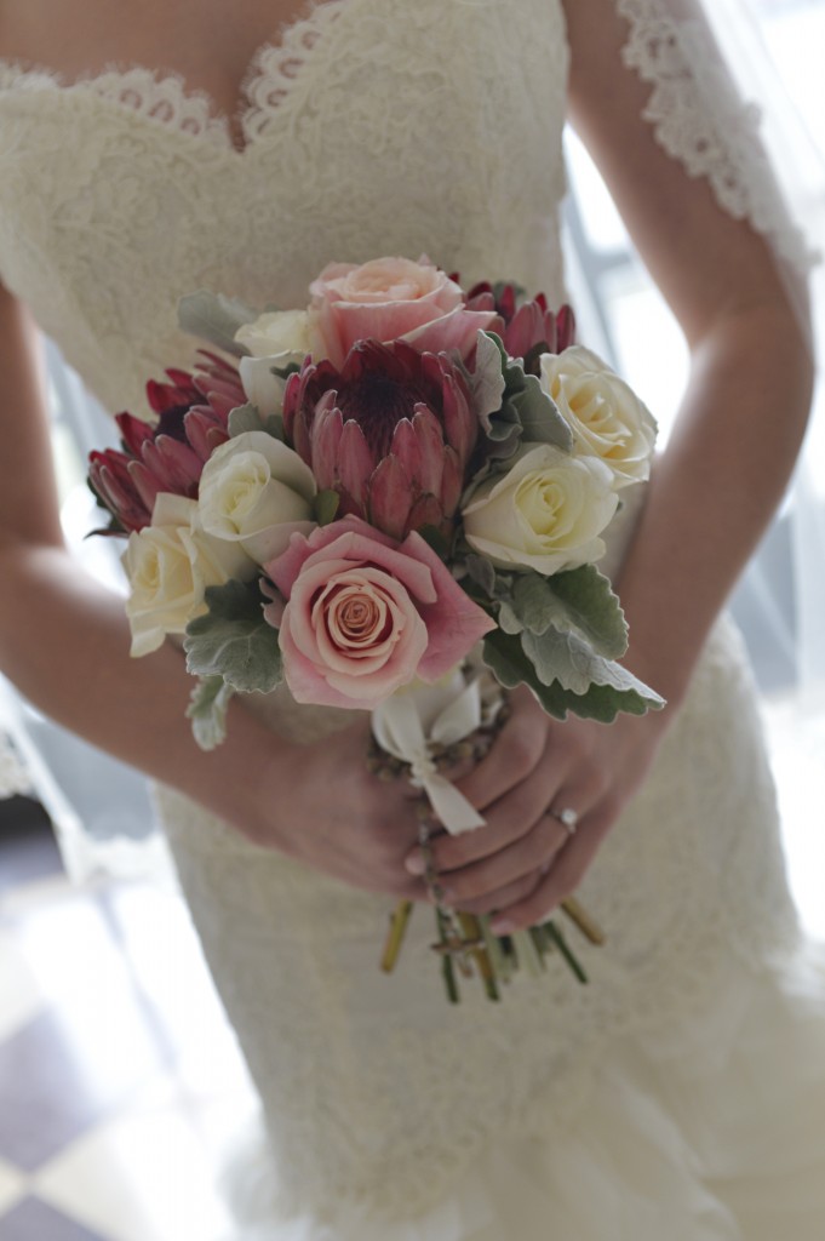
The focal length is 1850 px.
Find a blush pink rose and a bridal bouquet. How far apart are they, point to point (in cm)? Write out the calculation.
Blush pink rose: at (367, 615), depth ~ 76.6 cm
Bridal bouquet: at (389, 531), depth ~ 79.1 cm
Offset across the image ~ 3.7 cm
Depth offset = 79.1 - 76.6 = 2.5 cm
Distance = sqrt(offset across the image**2 + depth offset**2) = sqrt(3.7**2 + 2.5**2) = 4.5 cm
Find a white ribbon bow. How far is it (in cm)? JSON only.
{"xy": [428, 731], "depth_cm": 97.0}
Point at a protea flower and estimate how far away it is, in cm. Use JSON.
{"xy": [385, 432], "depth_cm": 78.0}
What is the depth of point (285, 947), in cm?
110.8
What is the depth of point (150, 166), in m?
1.02
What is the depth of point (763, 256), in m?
1.08
